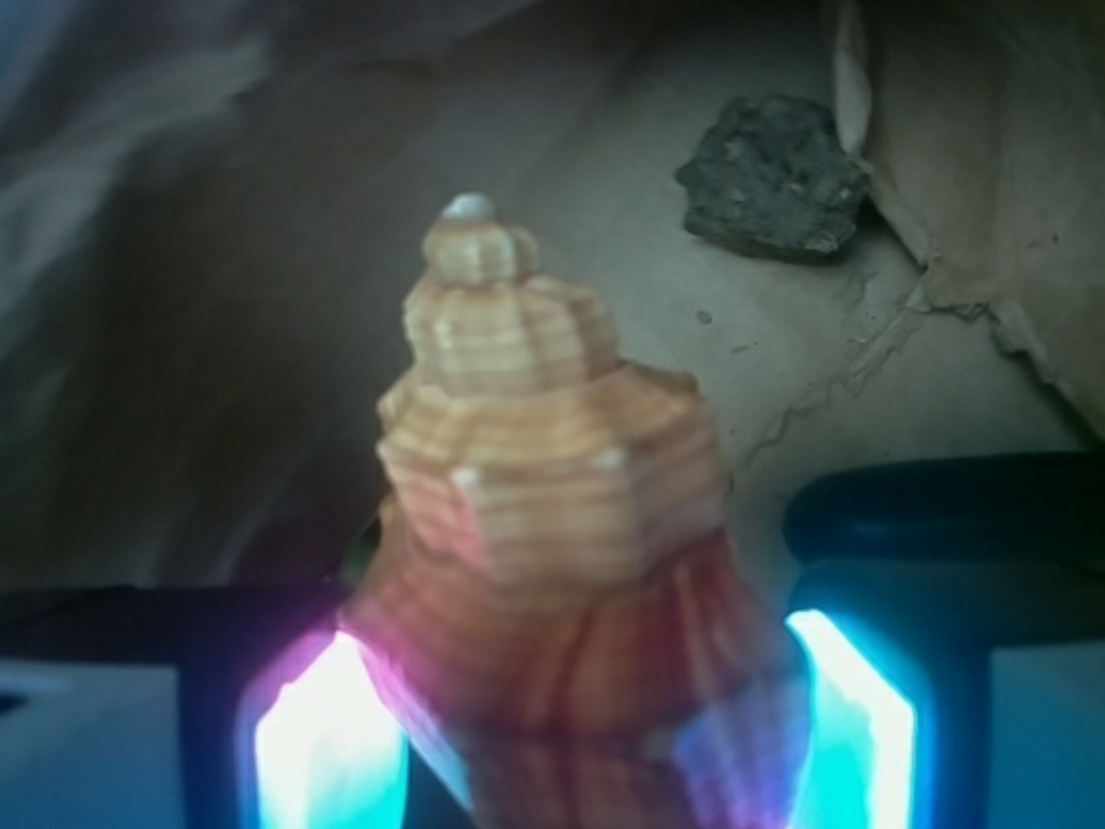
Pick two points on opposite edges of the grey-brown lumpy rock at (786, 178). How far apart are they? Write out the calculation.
Actual size ≈ 3.4 cm
Endpoints: (682, 165), (865, 188)
Apparent size = √((865 − 682)² + (188 − 165)²) = 184 px
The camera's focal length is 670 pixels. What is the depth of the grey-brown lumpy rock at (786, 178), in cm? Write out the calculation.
Depth = focal length × actual size ÷ apparent size = 670 × 3.4 ÷ 184 = 12.4 cm
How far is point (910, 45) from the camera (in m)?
0.136
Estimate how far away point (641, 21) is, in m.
0.145
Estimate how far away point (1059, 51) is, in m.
0.130
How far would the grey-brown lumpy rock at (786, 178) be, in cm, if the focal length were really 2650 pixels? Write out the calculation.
Depth = focal length × actual size ÷ apparent size = 2650 × 3.4 ÷ 184 = 49.0 cm
